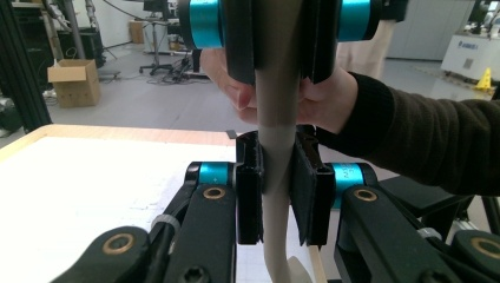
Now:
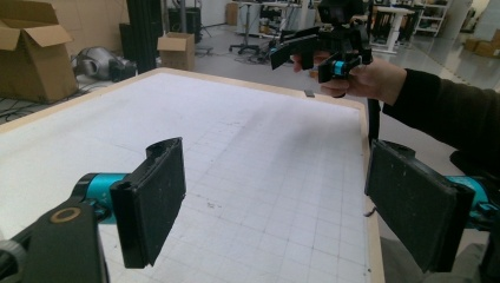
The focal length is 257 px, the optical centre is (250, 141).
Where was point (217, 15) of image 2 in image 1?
[120, 34]
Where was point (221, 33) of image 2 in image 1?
[127, 53]
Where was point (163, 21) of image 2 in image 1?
[52, 46]
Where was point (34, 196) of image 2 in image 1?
out of view
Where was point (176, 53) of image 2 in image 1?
[75, 84]
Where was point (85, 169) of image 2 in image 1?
out of view
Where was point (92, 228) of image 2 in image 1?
on the gripper
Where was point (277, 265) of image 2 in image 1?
out of view
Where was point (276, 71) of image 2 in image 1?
[194, 89]
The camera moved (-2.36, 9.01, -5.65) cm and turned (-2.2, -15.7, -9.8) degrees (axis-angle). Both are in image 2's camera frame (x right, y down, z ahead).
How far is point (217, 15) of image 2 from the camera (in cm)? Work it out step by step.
Same point in image 1: (120, 34)
Lens distortion: small
Corrected for the turn = (120, 34) rotated by (2.2, 15.7, 9.8) degrees = (217, 18)
Disparity in y = 18 - 15 = 3 px, too small to triangulate
Depth ≈ 530.3 cm
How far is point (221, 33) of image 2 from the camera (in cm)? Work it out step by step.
Same point in image 1: (127, 53)
Lens distortion: small
Corrected for the turn = (127, 53) rotated by (2.2, 15.7, 9.8) degrees = (220, 36)
Disparity in y = 36 - 33 = 3 px, too small to triangulate
Depth ≈ 499.8 cm
